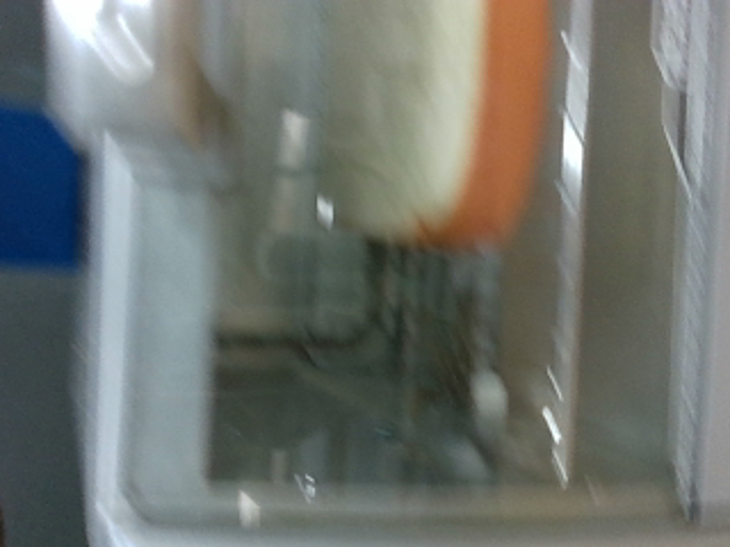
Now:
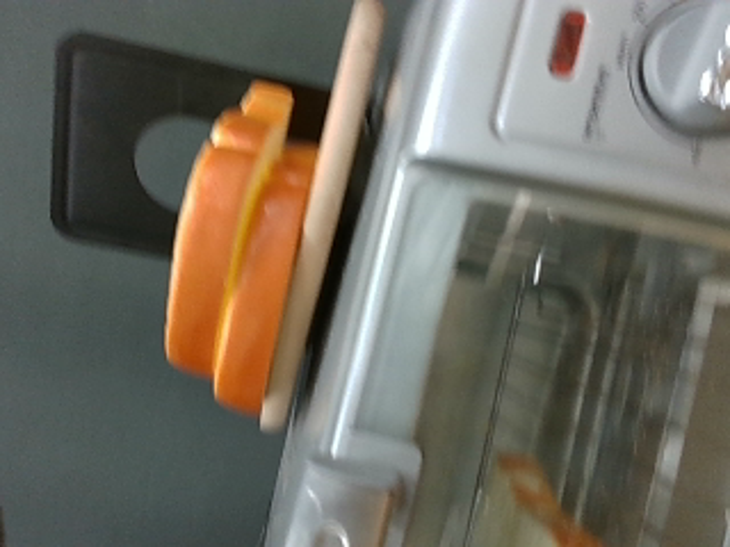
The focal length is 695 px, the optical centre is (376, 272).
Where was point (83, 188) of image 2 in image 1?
out of view
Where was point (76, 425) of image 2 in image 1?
out of view
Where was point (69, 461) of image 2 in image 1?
out of view
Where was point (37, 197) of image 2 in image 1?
out of view
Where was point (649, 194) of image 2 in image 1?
out of view
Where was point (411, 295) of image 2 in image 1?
out of view
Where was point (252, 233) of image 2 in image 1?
out of view
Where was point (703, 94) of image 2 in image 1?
out of view
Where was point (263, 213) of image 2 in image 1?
out of view
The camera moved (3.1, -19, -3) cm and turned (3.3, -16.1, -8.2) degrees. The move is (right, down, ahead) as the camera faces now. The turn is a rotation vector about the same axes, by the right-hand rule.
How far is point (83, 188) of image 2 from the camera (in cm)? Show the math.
Same point in image 1: out of view, so can't triangulate
Estimated depth ≈ 36.6 cm
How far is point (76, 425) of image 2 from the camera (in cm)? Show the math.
Same point in image 1: out of view, so can't triangulate
Estimated depth ≈ 55.0 cm
